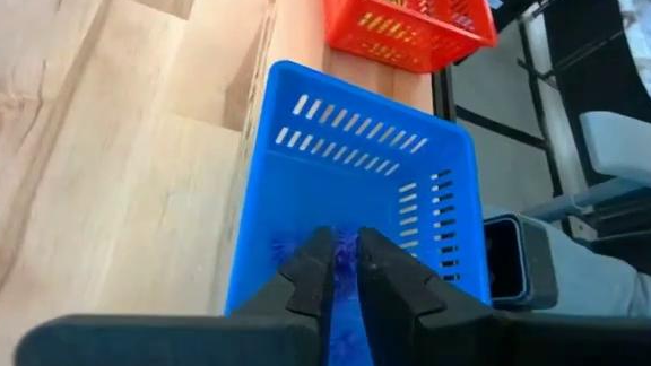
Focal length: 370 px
| closer one (the surface at (471,255), the surface at (421,173)) | The surface at (471,255) |
| farther of the surface at (100,229) and the surface at (3,355) | The surface at (100,229) |
| the surface at (52,236) range from camera | 0.148 m |
| Euclidean distance the surface at (471,255) to the surface at (52,236) | 0.183 m |
| depth reading for the surface at (437,238) | 0.193 m |
| distance between the surface at (370,114) and the surface at (3,355) | 0.178 m |
| distance from camera to the surface at (370,114) | 0.183 m |
